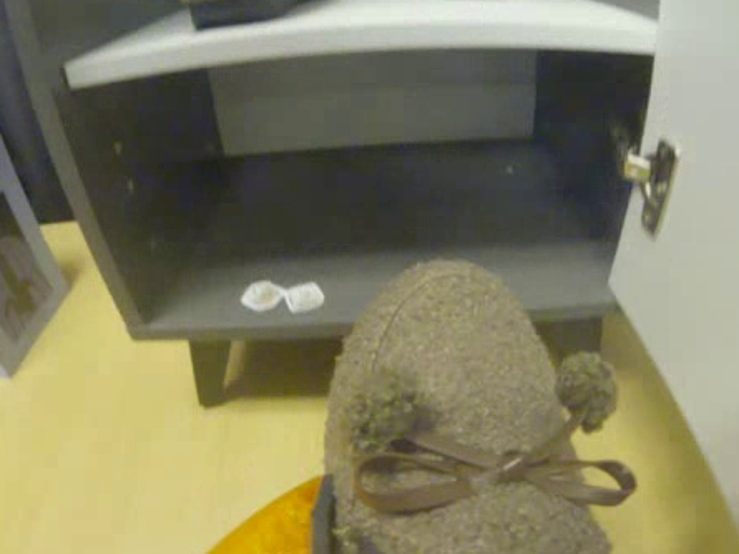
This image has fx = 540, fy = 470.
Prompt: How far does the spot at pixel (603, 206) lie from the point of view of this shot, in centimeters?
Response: 37.1

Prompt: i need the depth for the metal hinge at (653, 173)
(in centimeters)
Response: 26.9

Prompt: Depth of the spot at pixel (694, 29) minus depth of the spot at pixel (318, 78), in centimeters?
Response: -29.9

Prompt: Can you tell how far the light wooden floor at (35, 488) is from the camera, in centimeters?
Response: 35.5

